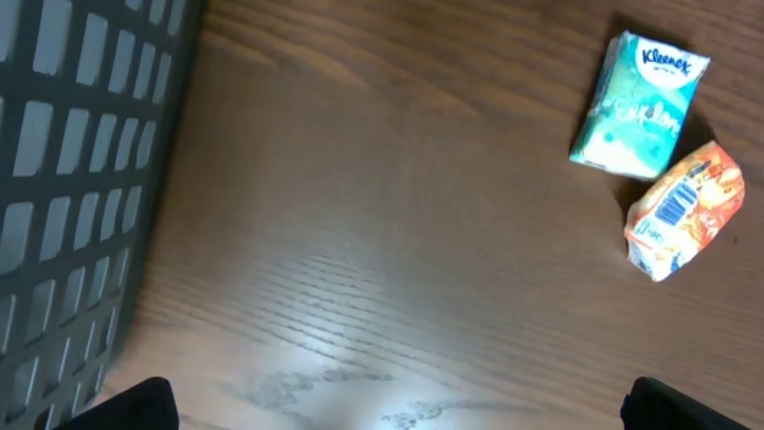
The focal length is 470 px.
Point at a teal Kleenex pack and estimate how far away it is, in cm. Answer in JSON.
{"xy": [652, 74], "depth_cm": 25.7}
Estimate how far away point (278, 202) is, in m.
0.300
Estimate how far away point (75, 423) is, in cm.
7.3
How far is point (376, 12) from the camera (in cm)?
28.4
